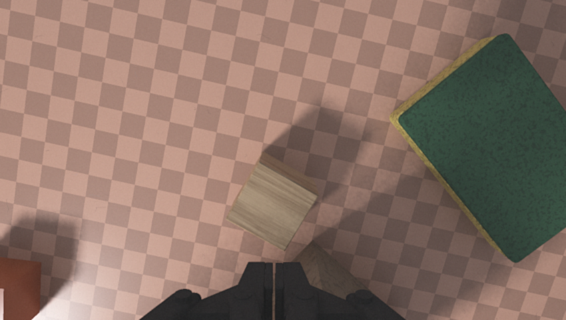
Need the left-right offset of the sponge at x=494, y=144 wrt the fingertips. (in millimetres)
Right by 110 mm.

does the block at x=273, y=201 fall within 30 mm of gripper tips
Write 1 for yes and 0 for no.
0

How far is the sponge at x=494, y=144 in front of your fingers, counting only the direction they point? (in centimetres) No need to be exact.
8 cm.

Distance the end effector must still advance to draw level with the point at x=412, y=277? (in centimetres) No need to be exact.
10 cm.

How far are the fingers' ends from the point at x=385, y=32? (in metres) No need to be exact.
0.15 m.

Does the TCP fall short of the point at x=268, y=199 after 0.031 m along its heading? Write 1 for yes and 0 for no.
1

